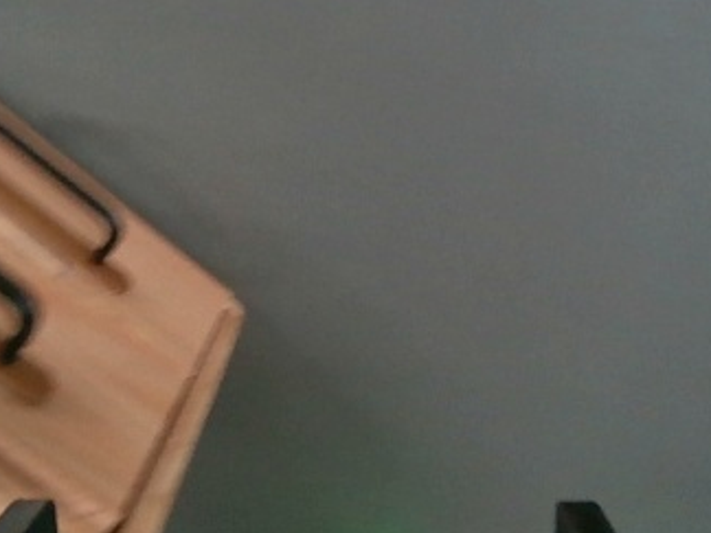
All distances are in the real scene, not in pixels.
Based on this photo, what's the distance between the point at column 84, row 246 and the point at column 251, row 378? Answer: A straight line from the point at column 84, row 246 to the point at column 251, row 378 would be 8.1 inches long.
Is it the point at column 73, row 512 or the point at column 213, row 312 that's farther from the camera? Answer: Of the point at column 73, row 512 and the point at column 213, row 312, the more remote from the camera is the point at column 213, row 312.
hey which is further back, the point at column 84, row 246 or the point at column 244, row 139 Answer: Comparing the point at column 244, row 139 and the point at column 84, row 246, the more distant object is the point at column 244, row 139.
How far into the scene is the point at column 251, row 378, counting from the camera? Answer: The point at column 251, row 378 appears at a camera distance of 26.4 inches.
what is distance of the point at column 483, row 347 to the camera Answer: Looking through the camera, the point at column 483, row 347 is about 26.1 inches away.
How far off is the point at column 595, row 156 from whoever took this picture? Answer: The z-distance from the camera to the point at column 595, row 156 is 24.3 inches.
